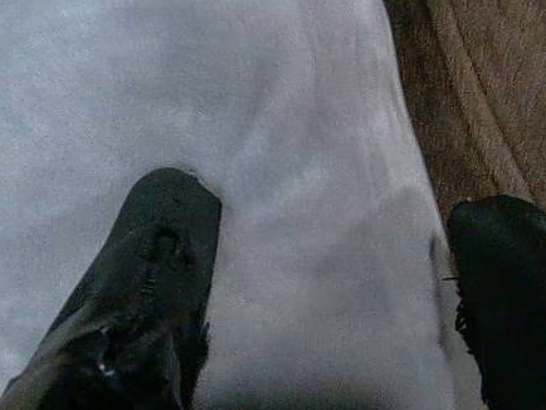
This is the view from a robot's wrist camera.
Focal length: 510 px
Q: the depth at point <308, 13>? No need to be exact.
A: 10cm
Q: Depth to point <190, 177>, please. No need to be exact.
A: 10cm
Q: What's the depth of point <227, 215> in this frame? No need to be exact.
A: 10cm
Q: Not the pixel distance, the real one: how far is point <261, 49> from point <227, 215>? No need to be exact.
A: 3cm
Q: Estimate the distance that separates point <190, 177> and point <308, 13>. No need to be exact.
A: 4cm
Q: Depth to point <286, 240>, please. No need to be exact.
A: 10cm
